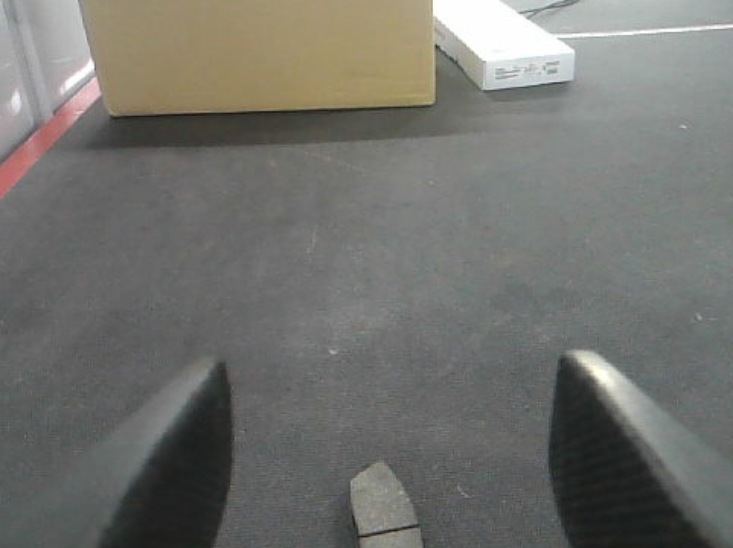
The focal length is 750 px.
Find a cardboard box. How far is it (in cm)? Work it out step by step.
Pixel: (302, 14)
Edge pixels: (84, 22), (431, 10)
Apparent size = √((431 − 84)² + (22 − 10)²) = 347 px
Actual size ≈ 44.8 cm
Distance from the camera = focal length × actual size / apparent size = 750 × 44.8 / 347 = 96.8 cm
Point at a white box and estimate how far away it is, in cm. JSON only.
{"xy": [502, 50], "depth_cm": 111.3}
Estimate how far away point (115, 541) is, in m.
0.070
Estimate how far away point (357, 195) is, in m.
0.794
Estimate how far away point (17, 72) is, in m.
1.042
